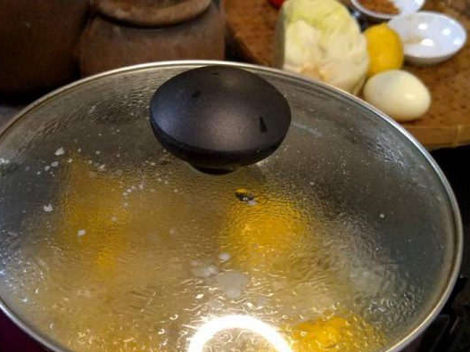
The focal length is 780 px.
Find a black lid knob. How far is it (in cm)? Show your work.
Pixel: (220, 117)
Edge pixels: (149, 111), (289, 122)
Apparent size = sqrt((289 - 149)^2 + (122 - 111)^2) = 140 px
Real size: about 5.1 cm
Depth = focal length * real size / apparent size = 780 * 5.1 / 140 = 28.4 cm
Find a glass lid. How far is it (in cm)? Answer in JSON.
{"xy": [210, 241], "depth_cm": 30.3}
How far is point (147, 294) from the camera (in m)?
0.294
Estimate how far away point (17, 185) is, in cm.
32.1
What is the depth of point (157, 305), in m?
0.292
